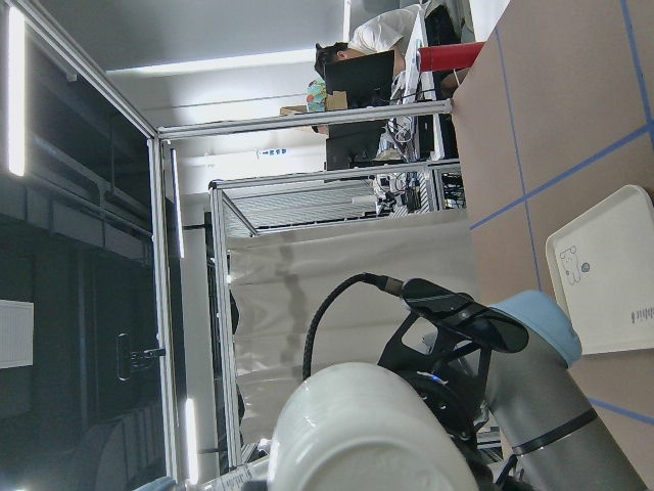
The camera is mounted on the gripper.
Question: How far from the spot at 547,135 is the spot at 313,275 (m)? No need to be exact.
Answer: 1.2

Question: How far does the camera sit from the spot at 401,267 (m)? No need to be exact.
Answer: 2.0

Question: what depth is the spot at 313,275 at
Answer in m. No need to be exact.
Answer: 2.0

Question: Find the depth of the spot at 446,262. Answer in m. No need to be exact.
Answer: 2.0

Question: State how much farther from the camera the spot at 222,128 is than the spot at 619,231. Answer in m. No need to be exact.
Answer: 0.7

Question: I'd like the distance from the camera to the spot at 585,368. Answer in m. No need to be exact.
Answer: 0.8

